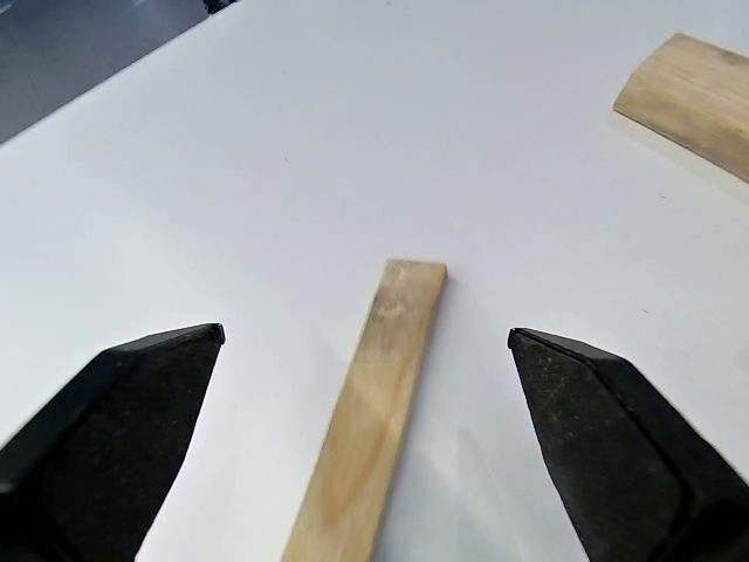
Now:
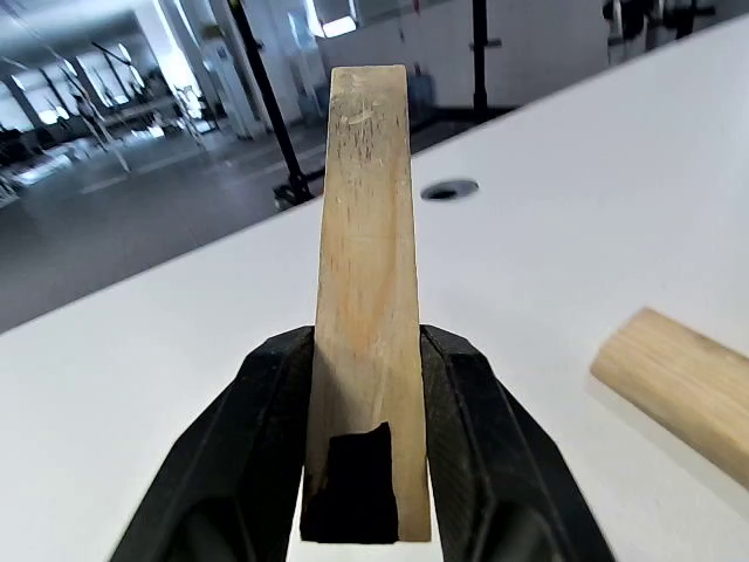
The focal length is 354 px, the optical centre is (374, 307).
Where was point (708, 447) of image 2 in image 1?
[718, 151]
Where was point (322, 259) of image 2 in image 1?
moved
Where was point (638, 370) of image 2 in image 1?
[666, 88]
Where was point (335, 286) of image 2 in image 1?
moved
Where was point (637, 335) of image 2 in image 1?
[668, 56]
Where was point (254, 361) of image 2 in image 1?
on the gripper
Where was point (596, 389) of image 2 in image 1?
[617, 124]
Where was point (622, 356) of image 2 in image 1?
[651, 78]
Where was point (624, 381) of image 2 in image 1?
[650, 103]
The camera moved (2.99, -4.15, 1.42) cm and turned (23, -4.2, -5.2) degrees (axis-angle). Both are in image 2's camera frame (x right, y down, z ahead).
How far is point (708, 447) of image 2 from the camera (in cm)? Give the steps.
Match in image 1: (718, 151)
Lens distortion: small
With the camera's turn undone = (718, 151) rotated by (-23, 4.2, 5.2) degrees = (750, 328)
Disparity in y = 328 - 447 = -119 px
Pixels from centre = 328 - 307 = 21 px
Depth = (focal length * move down - pixels from centre * move ahead) / disparity = (354 * (-4.15) - 21 * 1.42) / (-119) = (-1469.1 - 29.82) / (-119) = -1498.92 / (-119) = 12.6 cm
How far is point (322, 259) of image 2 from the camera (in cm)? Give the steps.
Match in image 1: it moved, so can't triangulate
Depth by eye: about 10.1 cm
